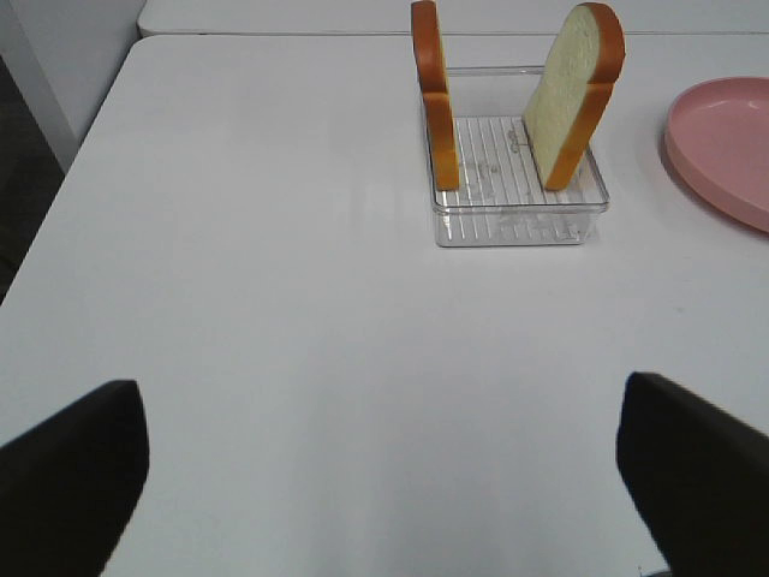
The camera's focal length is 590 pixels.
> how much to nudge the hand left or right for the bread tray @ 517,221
10.8 cm to the right
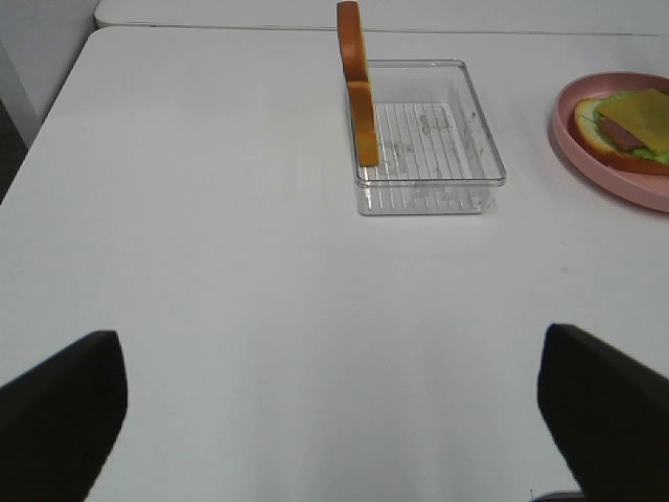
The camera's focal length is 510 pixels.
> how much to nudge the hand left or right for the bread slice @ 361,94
3.1 cm to the right
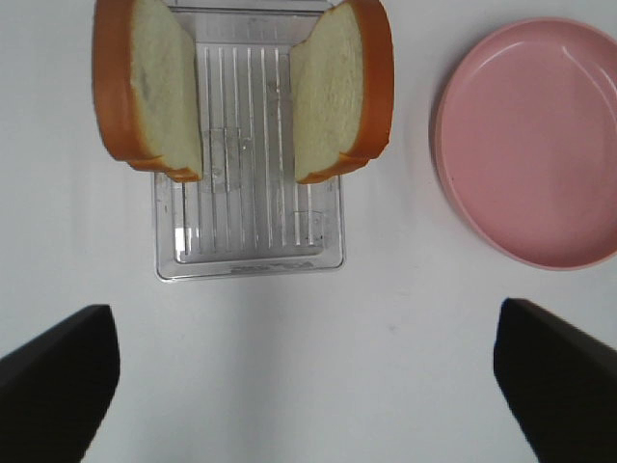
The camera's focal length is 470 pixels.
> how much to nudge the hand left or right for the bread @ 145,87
8.3 cm to the left
